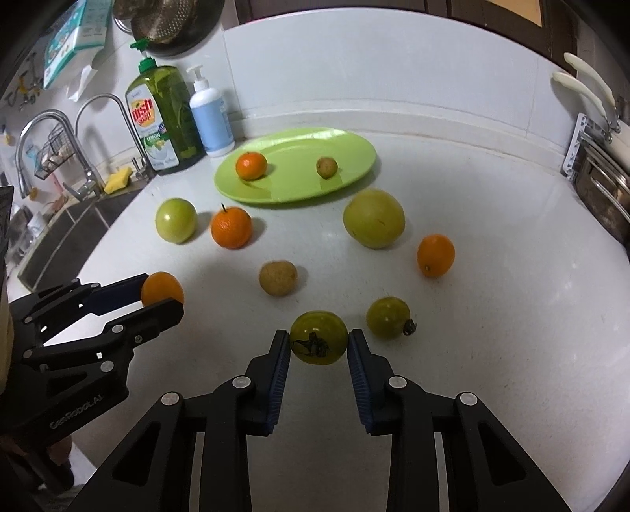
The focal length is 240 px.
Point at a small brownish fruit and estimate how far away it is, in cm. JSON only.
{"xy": [278, 276], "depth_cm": 17.2}
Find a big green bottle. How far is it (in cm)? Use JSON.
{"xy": [158, 97], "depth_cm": 25.9}
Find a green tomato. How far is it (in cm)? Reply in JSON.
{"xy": [176, 217], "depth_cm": 21.5}
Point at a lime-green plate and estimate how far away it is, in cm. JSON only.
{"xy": [291, 153], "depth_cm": 33.6}
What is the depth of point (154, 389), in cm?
14.2
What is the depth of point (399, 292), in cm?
17.8
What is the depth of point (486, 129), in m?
0.314
